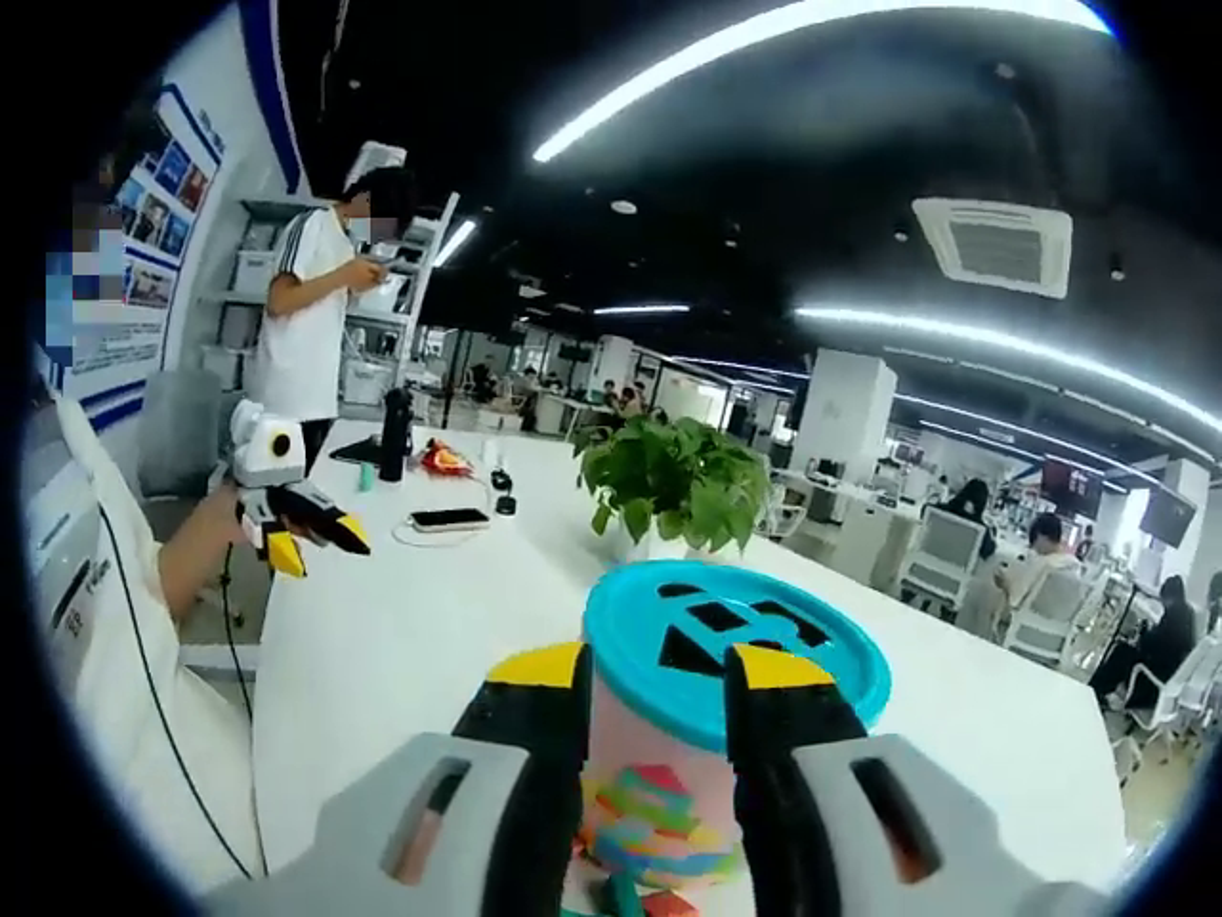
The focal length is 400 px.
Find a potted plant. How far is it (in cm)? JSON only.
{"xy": [680, 486], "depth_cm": 66.0}
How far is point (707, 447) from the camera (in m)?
0.708
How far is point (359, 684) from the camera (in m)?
0.284
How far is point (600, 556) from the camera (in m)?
0.788
